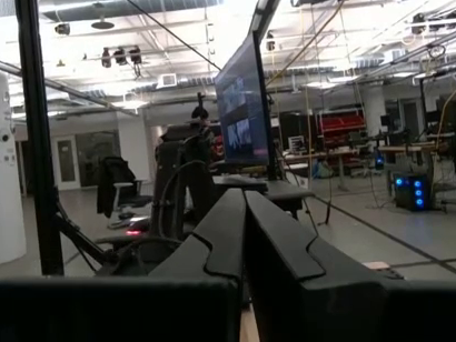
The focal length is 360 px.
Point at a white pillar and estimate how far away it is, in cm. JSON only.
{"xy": [372, 92], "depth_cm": 537.2}
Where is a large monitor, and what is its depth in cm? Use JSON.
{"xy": [244, 110], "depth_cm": 132.6}
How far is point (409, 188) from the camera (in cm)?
464.7
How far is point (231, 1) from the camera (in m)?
3.57
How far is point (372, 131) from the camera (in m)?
5.38
